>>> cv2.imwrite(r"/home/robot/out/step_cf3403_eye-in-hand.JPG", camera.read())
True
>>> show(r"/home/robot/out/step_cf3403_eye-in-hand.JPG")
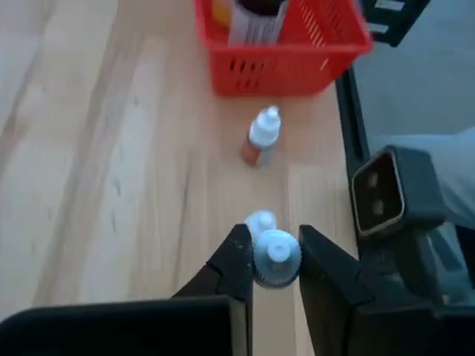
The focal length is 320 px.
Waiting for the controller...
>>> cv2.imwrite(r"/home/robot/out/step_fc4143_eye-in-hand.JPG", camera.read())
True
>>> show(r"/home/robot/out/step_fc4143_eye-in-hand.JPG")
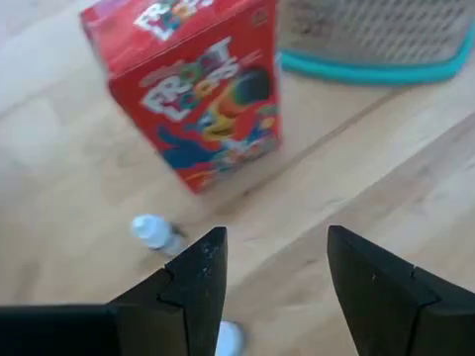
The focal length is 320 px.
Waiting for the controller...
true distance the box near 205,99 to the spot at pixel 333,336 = 14.8 cm
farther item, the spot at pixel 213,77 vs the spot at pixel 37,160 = The spot at pixel 37,160
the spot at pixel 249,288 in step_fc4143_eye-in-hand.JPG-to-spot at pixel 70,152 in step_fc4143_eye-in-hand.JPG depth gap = 8.0 cm
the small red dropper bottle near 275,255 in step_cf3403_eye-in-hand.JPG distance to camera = 8.5 cm
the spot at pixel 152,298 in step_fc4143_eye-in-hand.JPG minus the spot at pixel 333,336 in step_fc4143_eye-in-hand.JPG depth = -11.9 cm
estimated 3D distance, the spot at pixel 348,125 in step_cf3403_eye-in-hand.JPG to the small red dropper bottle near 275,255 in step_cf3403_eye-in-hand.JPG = 19.1 cm
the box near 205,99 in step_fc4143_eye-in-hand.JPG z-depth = 15.0 cm
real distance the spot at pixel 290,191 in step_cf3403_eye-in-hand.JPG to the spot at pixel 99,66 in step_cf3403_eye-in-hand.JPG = 16.8 cm
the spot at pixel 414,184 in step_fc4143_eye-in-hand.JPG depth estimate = 20.5 cm
